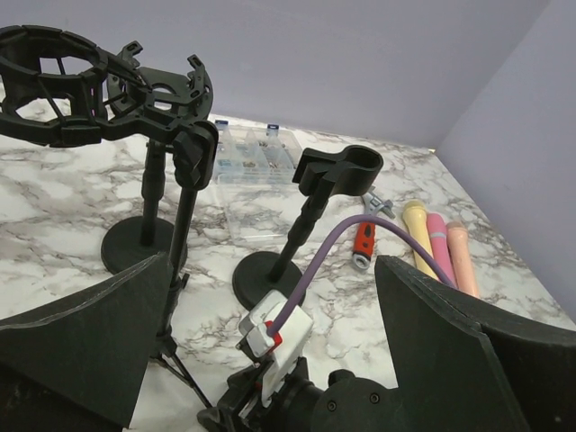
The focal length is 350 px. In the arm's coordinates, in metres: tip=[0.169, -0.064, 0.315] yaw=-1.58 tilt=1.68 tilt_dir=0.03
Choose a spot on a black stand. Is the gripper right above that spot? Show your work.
Black stand: at (348, 171)
Where the gripper would land: below the image
Offset right in the image ~ 0.095 m
Offset up in the image ~ 0.202 m
Image right, in the arm's axes = (cos(yaw), sin(yaw)) = (cos(-1.58), sin(-1.58)) = (-0.009, -1.000)
Image up, in the arm's axes = (-sin(yaw), cos(yaw)) = (1.000, -0.009)
Move = offset right * image right + offset up * image up = 0.095 * (-0.009, -1.000) + 0.202 * (1.000, -0.009) = (0.201, -0.097) m
New position = tip + move = (0.169, -0.064) + (0.201, -0.097) = (0.370, -0.161) m
Distance to move = sqrt(0.201**2 + (-0.097)**2) = 0.223 m
Lined up (within 0.02 m)? 0.223 >= 0.02, so no
